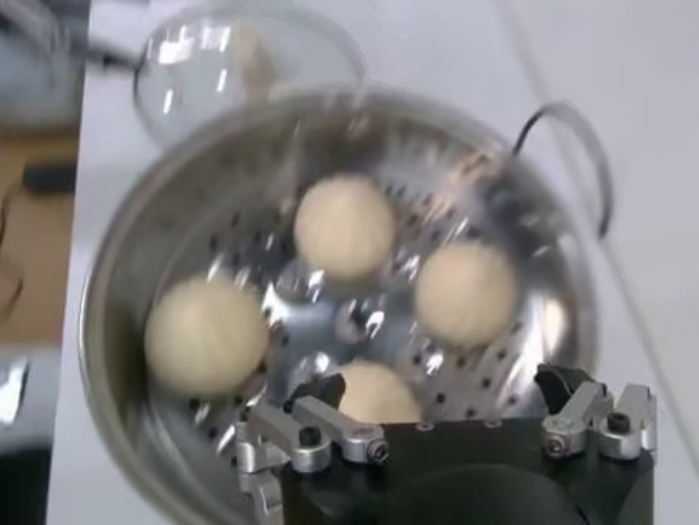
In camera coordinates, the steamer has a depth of 0.27 m.
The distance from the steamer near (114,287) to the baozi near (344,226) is 0.14 m.
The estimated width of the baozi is 0.07 m.
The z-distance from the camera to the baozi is 0.33 m.
